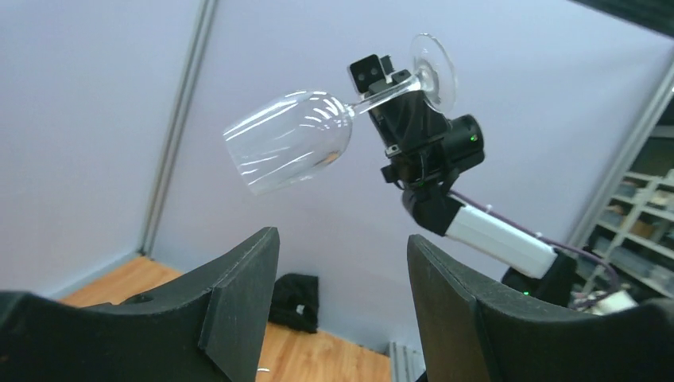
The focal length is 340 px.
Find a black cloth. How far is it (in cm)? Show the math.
Position in the image: (293, 310)
Endpoints: (292, 328), (299, 275)
Apparent size = √((299 − 292)² + (328 − 275)²) = 53 px
True size ≈ 13.3 cm
Distance = focal length × true size ÷ apparent size = 340 × 13.3 ÷ 53 = 85.3 cm
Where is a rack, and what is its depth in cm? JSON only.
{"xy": [625, 236], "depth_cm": 401.1}
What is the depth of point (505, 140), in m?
0.79
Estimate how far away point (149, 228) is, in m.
0.93
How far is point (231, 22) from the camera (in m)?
0.81
